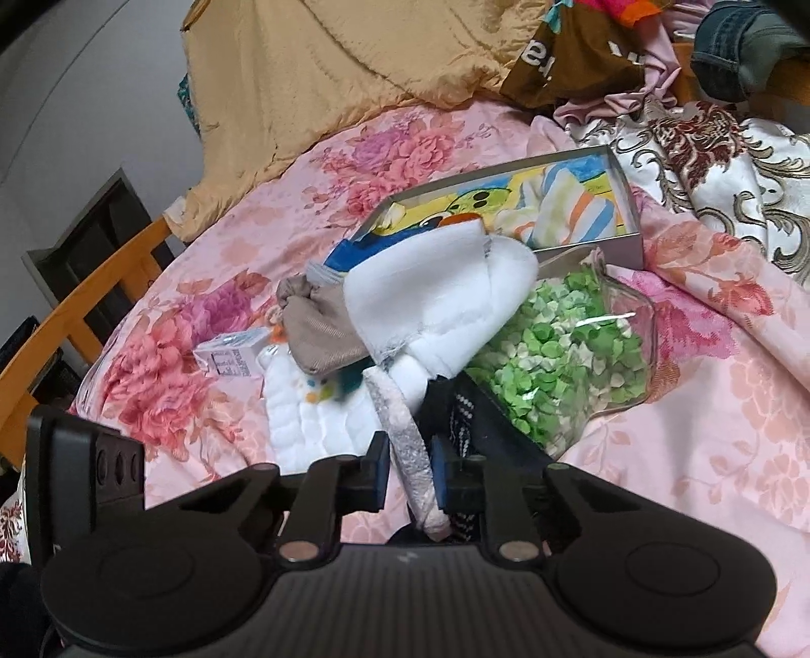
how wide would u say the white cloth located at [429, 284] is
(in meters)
0.055 m
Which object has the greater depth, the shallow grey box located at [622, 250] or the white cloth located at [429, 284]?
The shallow grey box
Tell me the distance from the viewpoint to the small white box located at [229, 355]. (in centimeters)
37.3 cm
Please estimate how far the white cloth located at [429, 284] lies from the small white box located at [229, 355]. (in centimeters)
26.9 cm
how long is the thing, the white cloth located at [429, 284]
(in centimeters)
8.2 cm
